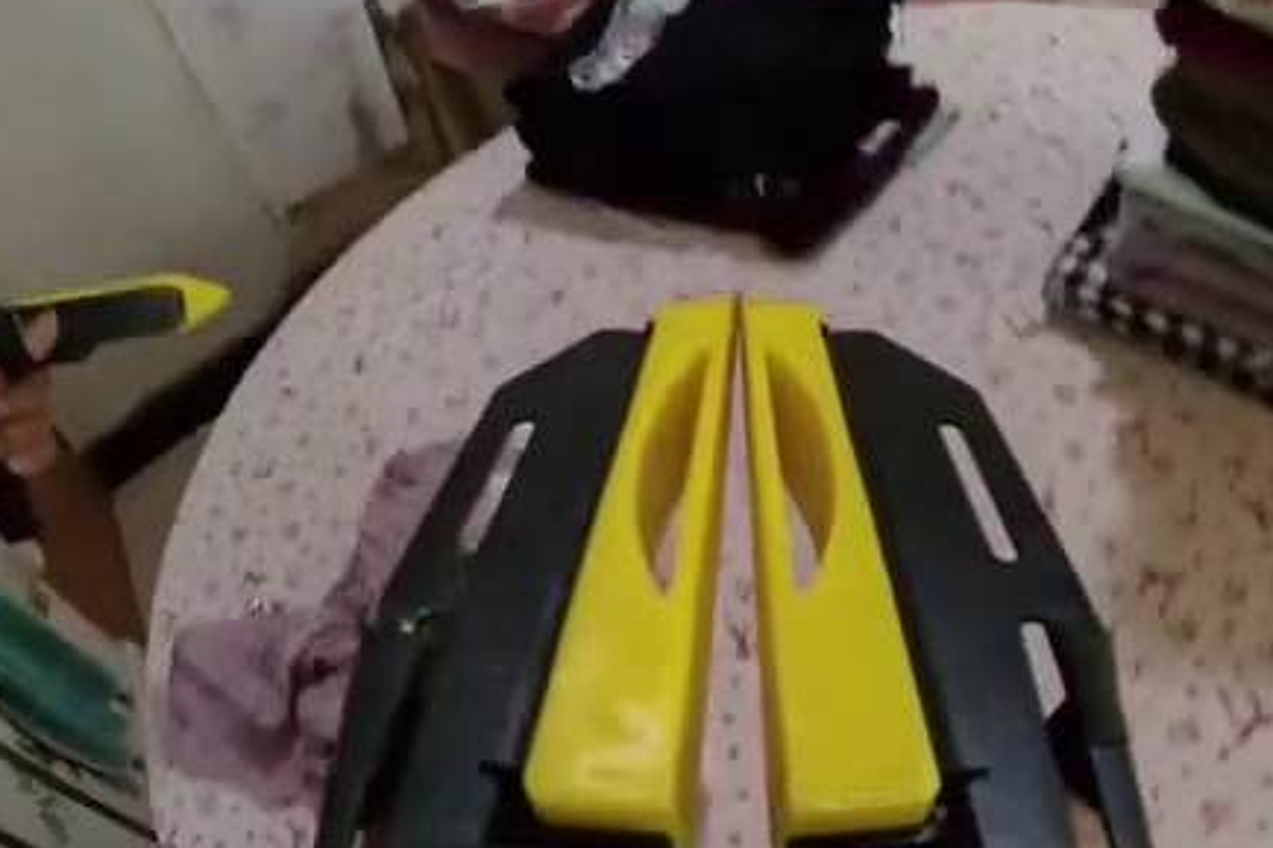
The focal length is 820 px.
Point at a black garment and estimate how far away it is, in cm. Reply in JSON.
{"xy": [737, 101], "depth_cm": 66.7}
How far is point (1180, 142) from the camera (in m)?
0.421
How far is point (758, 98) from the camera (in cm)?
65.9
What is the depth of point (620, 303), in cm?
70.2
